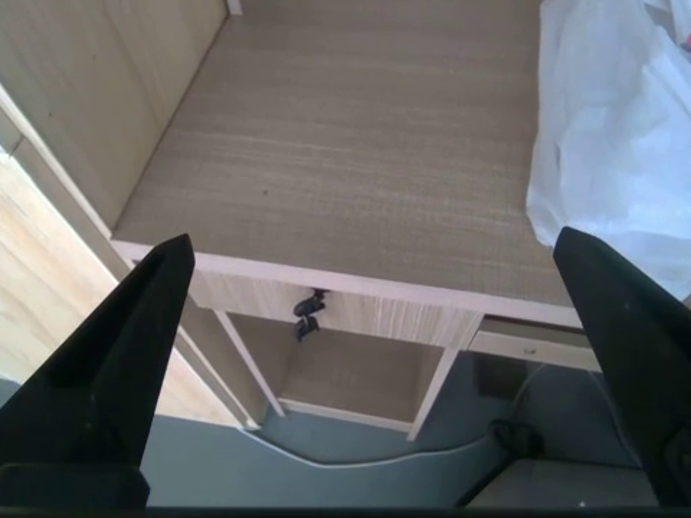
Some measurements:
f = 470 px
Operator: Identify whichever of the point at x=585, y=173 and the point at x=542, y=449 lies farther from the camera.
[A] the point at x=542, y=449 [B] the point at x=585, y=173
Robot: [A] the point at x=542, y=449
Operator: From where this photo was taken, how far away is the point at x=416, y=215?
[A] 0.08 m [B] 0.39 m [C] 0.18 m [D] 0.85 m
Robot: [B] 0.39 m
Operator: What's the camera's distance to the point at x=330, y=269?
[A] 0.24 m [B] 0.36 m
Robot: [B] 0.36 m
